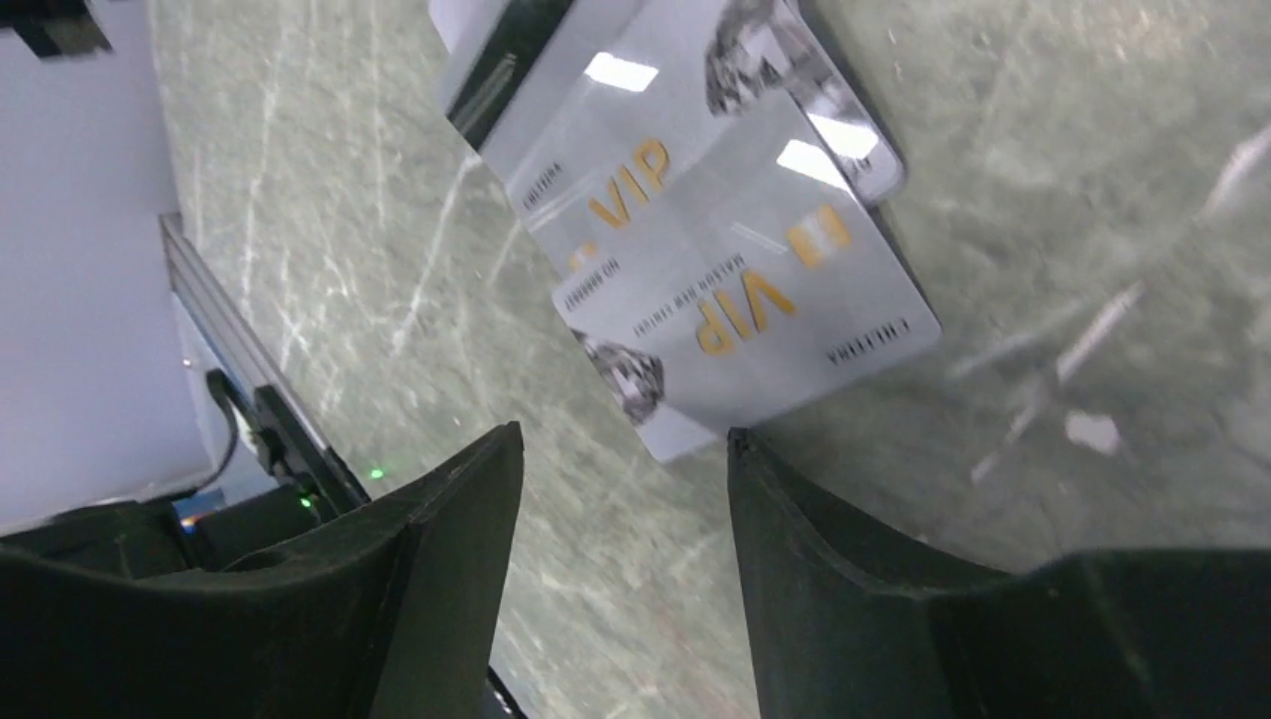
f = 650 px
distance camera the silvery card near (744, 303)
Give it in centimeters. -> About 13.7 centimeters.
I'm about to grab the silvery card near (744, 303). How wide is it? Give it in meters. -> Looks like 0.053 meters.
